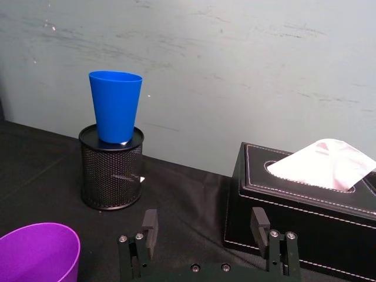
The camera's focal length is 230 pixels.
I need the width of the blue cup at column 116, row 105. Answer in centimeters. About 5.2 cm.
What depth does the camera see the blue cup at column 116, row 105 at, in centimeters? Its depth is about 26.9 cm.
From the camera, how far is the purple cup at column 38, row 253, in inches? Estimated at 7.7 in.
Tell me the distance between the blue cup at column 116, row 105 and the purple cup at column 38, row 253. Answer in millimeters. Straight line: 161 mm.
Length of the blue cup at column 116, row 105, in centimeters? Around 9.8 cm, longest side.
